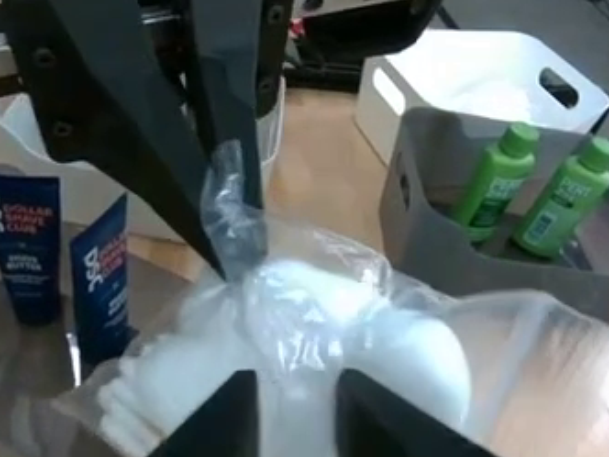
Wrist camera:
In 3D, how far are the fingertips from the dark blue tube at (17, 200)? (in m) Leave out the unit.
=> 0.241
